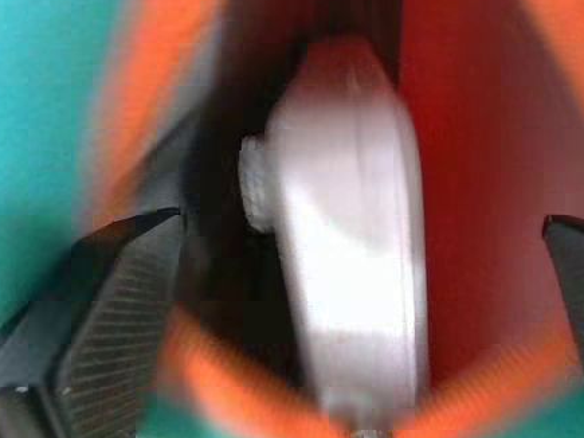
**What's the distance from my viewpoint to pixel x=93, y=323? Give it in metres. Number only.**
0.066

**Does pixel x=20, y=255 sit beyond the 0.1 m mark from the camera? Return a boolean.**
False

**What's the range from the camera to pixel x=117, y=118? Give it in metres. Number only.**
0.078

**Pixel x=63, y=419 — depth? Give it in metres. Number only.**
0.061

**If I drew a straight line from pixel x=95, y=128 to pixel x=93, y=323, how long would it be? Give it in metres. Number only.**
0.028

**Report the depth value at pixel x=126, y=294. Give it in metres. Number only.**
0.075

